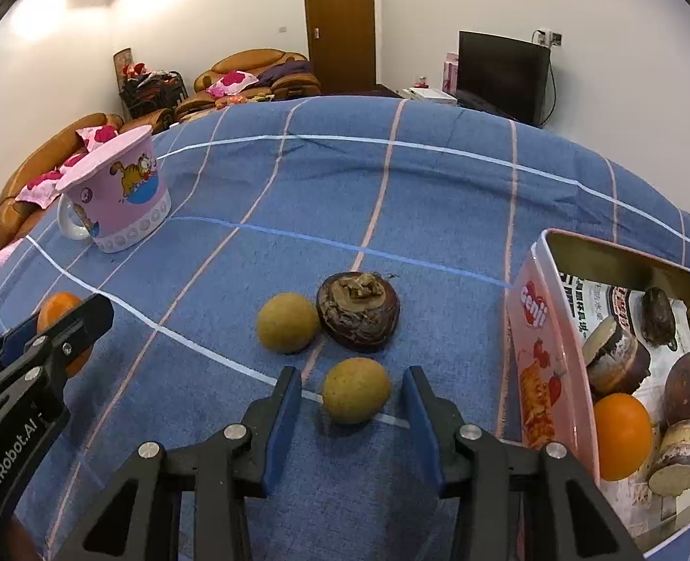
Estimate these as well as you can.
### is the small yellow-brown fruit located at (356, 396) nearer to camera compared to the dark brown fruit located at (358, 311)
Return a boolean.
true

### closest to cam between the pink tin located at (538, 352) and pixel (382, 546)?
pixel (382, 546)

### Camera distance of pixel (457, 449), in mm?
65 mm

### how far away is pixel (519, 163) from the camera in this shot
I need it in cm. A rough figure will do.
17 cm

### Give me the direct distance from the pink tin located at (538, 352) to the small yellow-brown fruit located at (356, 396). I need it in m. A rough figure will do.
0.08 m

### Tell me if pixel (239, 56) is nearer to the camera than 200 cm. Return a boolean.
false

